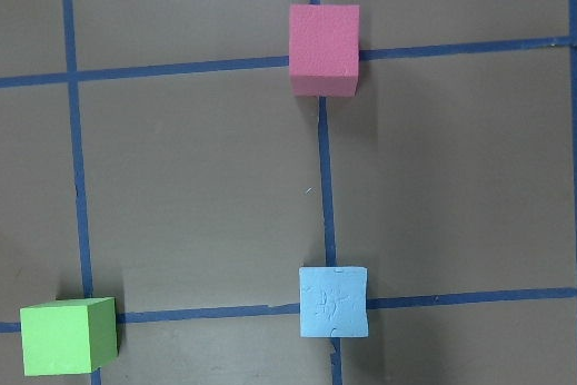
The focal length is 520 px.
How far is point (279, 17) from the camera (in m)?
0.496
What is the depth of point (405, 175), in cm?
49.9
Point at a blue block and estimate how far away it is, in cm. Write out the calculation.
Location: (334, 292)
Edge pixels: (333, 267), (333, 336)
Apparent size = 336 - 267 = 69 px
Actual size ~ 6.0 cm
Depth = focal length * actual size / apparent size = 520 * 6.0 / 69 = 45.2 cm
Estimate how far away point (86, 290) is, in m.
0.514
